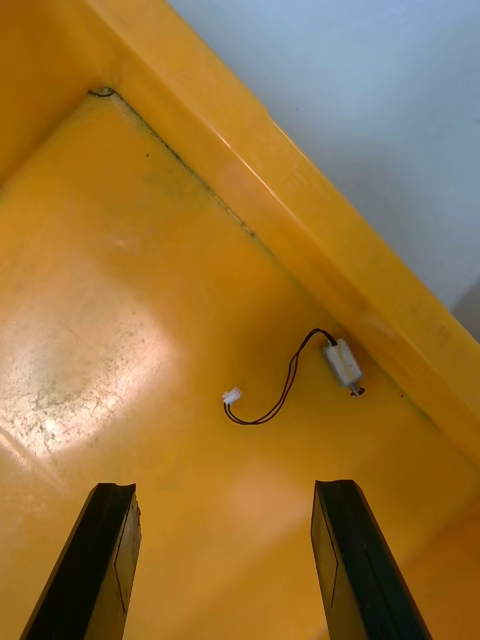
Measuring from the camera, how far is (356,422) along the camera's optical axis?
190mm

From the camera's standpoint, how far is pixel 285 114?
17.6 centimetres

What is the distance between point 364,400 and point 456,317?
5.9 cm

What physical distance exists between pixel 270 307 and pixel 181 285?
42 millimetres

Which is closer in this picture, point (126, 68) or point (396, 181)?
point (126, 68)

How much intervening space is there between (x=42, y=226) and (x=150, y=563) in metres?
0.173

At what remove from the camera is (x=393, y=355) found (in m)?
0.148

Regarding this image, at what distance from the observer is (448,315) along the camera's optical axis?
118 mm

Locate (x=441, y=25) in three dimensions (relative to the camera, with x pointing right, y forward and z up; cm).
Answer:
(9.3, 17.2, 12.6)

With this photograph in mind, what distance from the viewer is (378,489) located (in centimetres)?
19.4

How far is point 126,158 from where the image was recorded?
0.577ft

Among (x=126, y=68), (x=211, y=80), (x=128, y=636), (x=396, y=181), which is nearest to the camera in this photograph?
(x=211, y=80)

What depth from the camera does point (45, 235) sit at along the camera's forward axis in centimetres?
18.0

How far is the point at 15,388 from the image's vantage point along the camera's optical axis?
18.7 cm

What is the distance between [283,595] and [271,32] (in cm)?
27.1

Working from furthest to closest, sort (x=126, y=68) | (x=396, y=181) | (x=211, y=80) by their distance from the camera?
(x=396, y=181) → (x=126, y=68) → (x=211, y=80)

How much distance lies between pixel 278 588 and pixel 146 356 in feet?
0.450

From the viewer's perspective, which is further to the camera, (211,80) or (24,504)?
(24,504)

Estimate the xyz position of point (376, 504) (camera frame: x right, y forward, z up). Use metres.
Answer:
(0.073, 0.195, -0.097)

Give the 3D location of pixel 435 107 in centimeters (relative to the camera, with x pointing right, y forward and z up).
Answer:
(9.3, 17.6, 9.2)

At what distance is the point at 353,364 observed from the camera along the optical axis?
6.97 inches

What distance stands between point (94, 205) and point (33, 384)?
90mm

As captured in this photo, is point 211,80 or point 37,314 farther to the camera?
point 37,314
